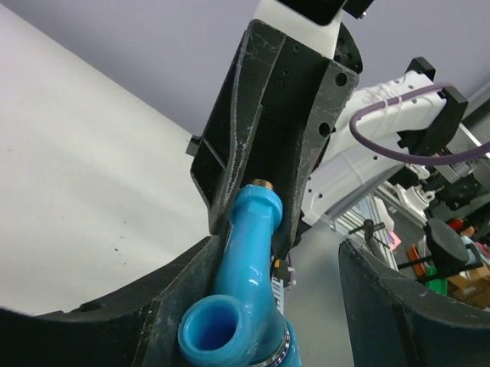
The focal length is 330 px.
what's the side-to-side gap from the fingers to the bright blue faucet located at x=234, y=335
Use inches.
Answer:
Left: 0.4 in.
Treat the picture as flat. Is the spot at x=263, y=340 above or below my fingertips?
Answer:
Below.
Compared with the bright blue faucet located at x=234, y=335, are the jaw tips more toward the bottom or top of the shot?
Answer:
Top.
